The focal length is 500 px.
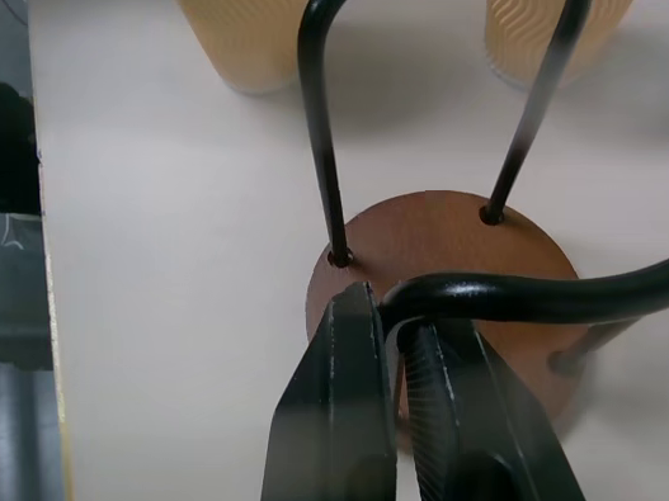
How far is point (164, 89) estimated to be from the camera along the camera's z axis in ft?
0.869

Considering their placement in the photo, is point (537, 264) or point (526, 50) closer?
point (537, 264)

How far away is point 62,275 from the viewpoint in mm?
224

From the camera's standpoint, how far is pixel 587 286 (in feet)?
0.223

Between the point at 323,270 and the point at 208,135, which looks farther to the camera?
the point at 208,135

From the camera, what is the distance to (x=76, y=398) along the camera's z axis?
20.0cm

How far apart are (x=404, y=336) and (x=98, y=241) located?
19.2 centimetres

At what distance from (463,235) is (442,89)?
0.305 feet

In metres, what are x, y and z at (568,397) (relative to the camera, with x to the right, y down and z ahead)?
(0.081, 0.051, 0.171)

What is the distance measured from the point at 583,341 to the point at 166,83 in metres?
0.234

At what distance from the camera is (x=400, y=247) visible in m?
0.194

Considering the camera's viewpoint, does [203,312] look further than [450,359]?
Yes

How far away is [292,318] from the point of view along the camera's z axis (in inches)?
8.01

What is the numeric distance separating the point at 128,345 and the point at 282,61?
0.493ft

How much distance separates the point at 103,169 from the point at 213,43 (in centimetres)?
8.3

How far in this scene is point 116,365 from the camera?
205mm

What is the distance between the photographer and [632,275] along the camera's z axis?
6.7 centimetres

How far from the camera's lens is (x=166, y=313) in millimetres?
213

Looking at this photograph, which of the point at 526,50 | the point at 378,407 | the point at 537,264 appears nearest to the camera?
the point at 378,407

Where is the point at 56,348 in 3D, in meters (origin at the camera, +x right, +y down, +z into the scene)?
(-0.117, 0.041, 0.210)

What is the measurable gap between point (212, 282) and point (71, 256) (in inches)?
2.73

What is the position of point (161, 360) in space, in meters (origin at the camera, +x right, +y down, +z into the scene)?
(-0.071, 0.045, 0.204)

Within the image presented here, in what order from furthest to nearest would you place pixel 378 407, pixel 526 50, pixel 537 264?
pixel 526 50, pixel 537 264, pixel 378 407
